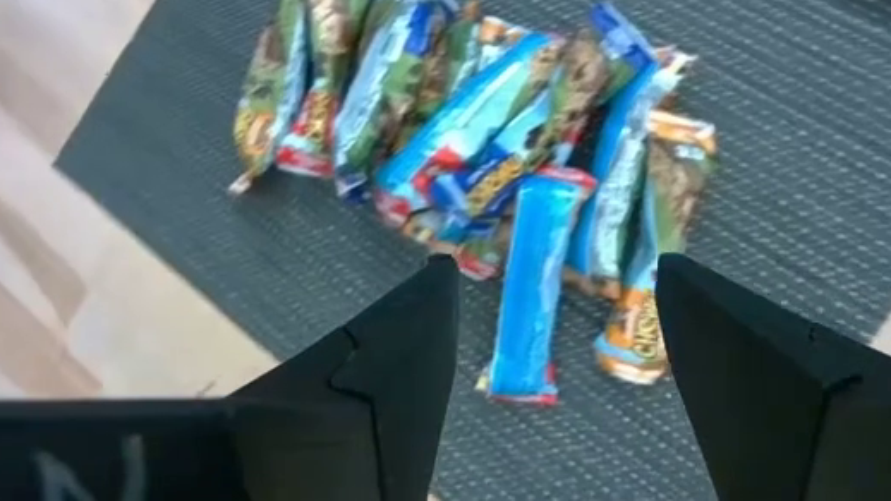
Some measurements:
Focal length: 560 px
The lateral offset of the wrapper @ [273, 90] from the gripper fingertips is 15.4 centimetres to the left.
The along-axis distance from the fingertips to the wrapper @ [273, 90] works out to 23.4 centimetres.
